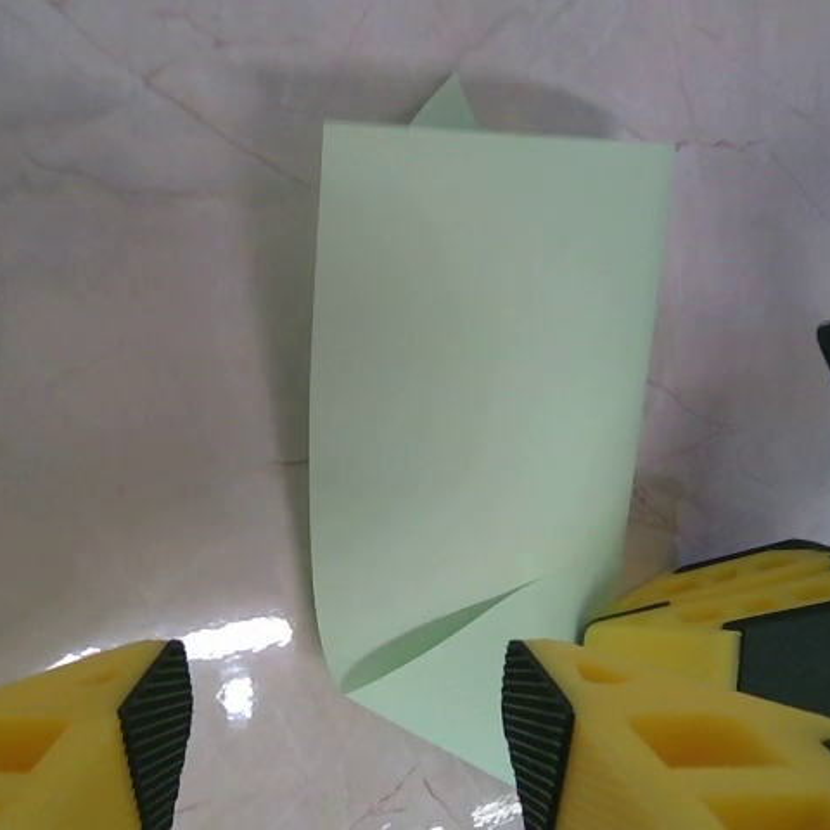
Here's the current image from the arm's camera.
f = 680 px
[request] How far above or below the gripper's pointing line does the paper near (x=490, y=267) sit in the in-hand camera (centimetres)? Number only. Use signs: + is up.
[reply] +3.9
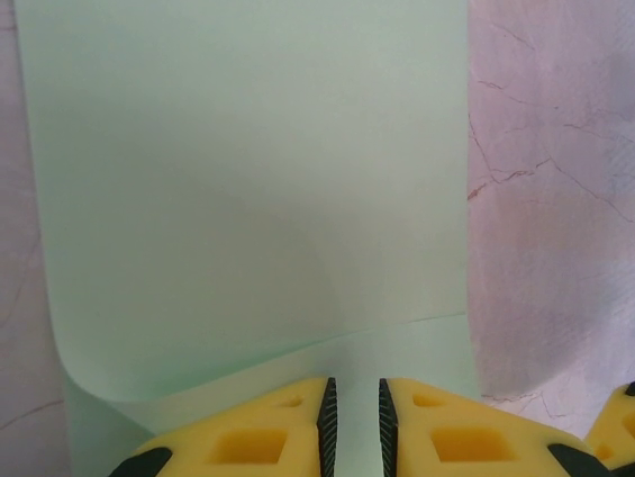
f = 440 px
[request] How far above or below the gripper's pointing line does the paper near (x=248, y=127) sit in the in-hand camera (centimetres)? Number only. Count up as positive.
[reply] +5.5
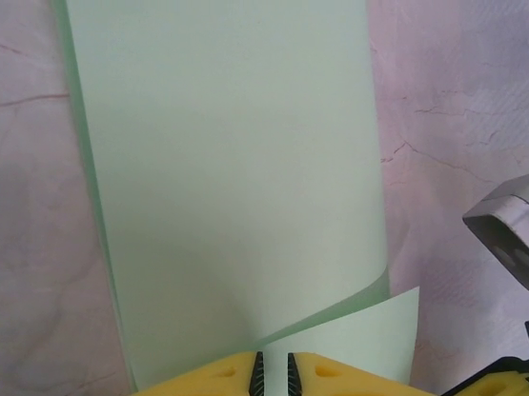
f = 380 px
[request] How far above or below the gripper's pointing line does the paper near (x=225, y=113) sit in the in-hand camera (centimetres)? Number only. Positive means up.
[reply] +5.8
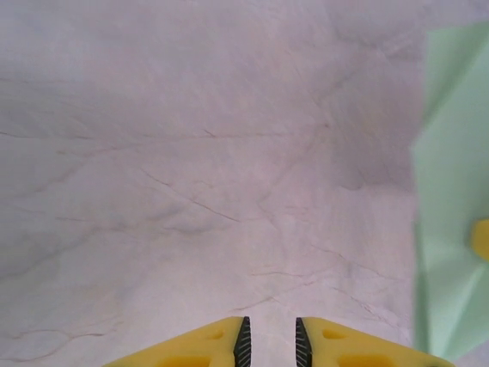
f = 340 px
[request] How far above or below the gripper's pointing line does the thin pale mint-green paper near (x=482, y=149) sit in the in-hand camera (centimetres)? Number only. Count up as positive.
[reply] +2.4
